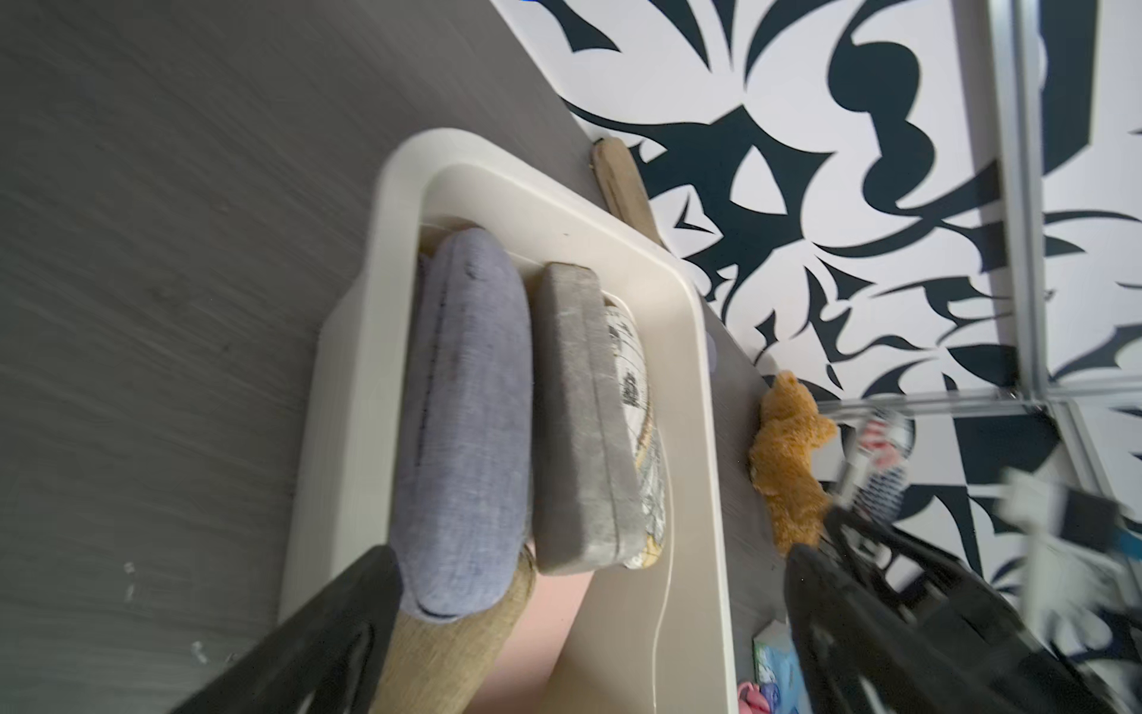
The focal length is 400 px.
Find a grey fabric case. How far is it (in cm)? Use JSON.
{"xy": [589, 529], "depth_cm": 17.3}
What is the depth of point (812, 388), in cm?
90.8
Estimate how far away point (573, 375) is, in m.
0.206
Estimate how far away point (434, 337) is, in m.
0.159
